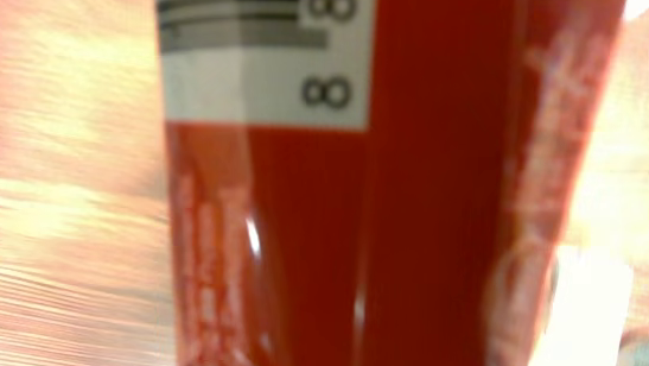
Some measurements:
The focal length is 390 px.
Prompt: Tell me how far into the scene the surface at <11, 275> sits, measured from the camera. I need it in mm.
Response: 269 millimetres, roughly.

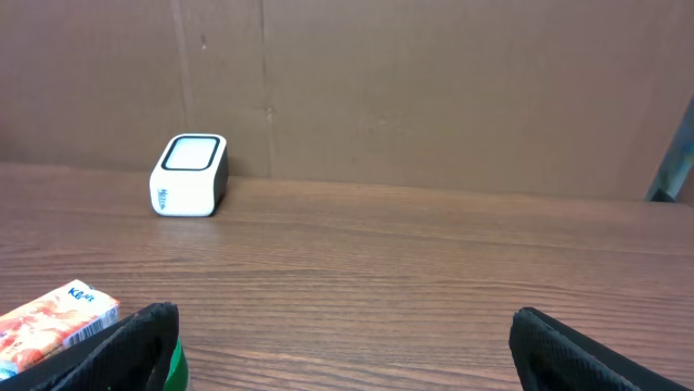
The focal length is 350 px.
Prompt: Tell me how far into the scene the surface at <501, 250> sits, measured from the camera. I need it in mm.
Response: 449 millimetres, roughly.

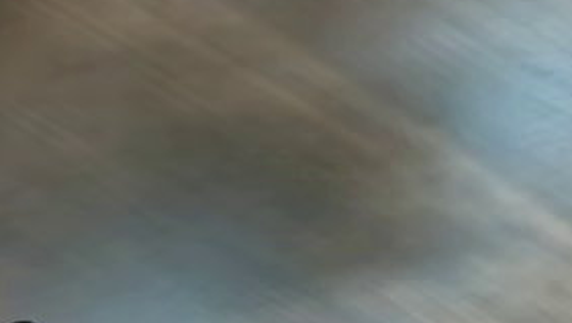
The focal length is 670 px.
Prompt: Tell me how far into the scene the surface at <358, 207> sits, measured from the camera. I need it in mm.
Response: 241 millimetres, roughly.

